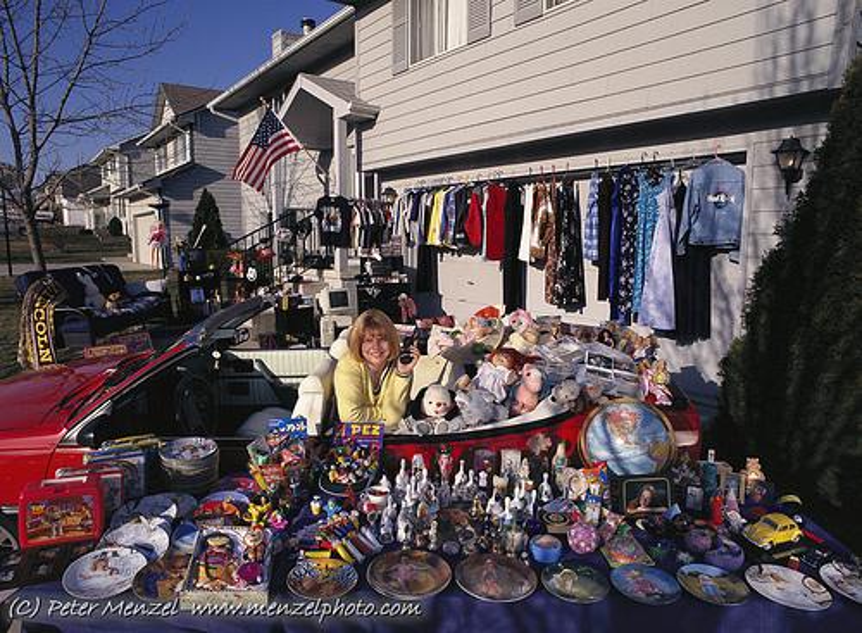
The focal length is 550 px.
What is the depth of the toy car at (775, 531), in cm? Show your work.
Edge pixels: (743, 538), (798, 523)
True size ≈ 25.3 cm
Apparent size = √((798 - 743)² + (538 - 523)²) = 57 px
Depth = focal length × true size / apparent size = 550 × 25.3 / 57 = 244.1 cm
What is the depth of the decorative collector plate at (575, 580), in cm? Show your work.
Edge pixels: (540, 580), (609, 586)
True size ≈ 27.5 cm
Apparent size = √((609 - 540)² + (586 - 580)²) = 69 px
Depth = focal length × true size / apparent size = 550 × 27.5 / 69 = 219.2 cm
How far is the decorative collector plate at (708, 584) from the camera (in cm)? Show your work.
Edge pixels: (677, 570), (747, 598)
True size ≈ 29.6 cm
Apparent size = √((747 - 677)² + (598 - 570)²) = 75 px
Depth = focal length × true size / apparent size = 550 × 29.6 / 75 = 217.1 cm
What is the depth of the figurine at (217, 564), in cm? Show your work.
Edge pixels: (216, 531), (216, 591)
True size ≈ 23.5 cm
Apparent size = 591 - 531 = 60 px
Depth = focal length × true size / apparent size = 550 × 23.5 / 60 = 215.4 cm
